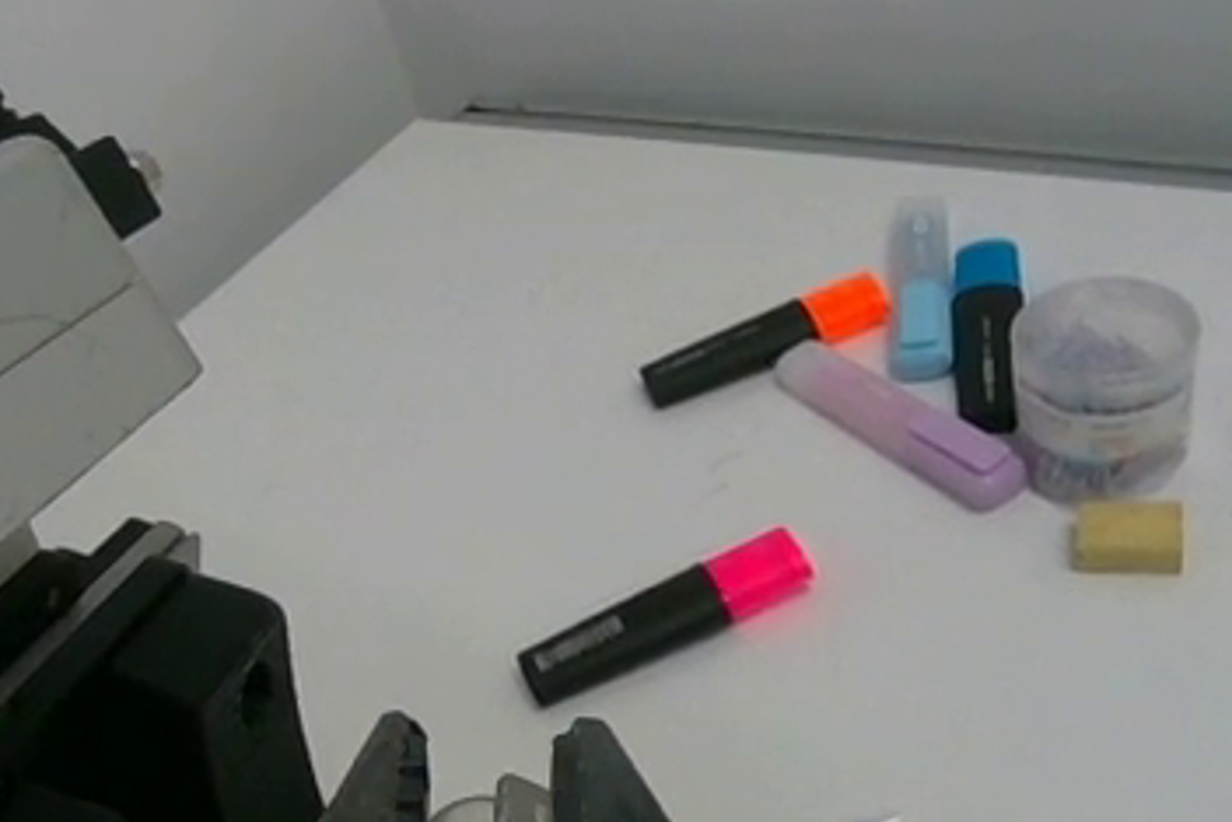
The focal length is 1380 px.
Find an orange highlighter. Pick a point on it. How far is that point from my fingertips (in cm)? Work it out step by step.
Where the fingertips would meet: pixel (492, 758), depth ≈ 14.9 cm
Orange highlighter: pixel (848, 306), depth ≈ 57.2 cm
Ahead = object depth − fingertip depth = 57.2 − 14.9 = 42.3 cm
Right of the fingertips ≈ 14.2 cm
Down from the fingertips ≈ -12.1 cm
Total distance = √(ahead² + right² + down²) = √(42.3² + 14.2² + (-12.1)²) = 46.2 cm
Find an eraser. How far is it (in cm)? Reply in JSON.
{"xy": [1118, 533], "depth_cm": 44.5}
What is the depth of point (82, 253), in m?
0.108
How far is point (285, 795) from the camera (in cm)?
16.4
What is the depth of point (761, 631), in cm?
47.5
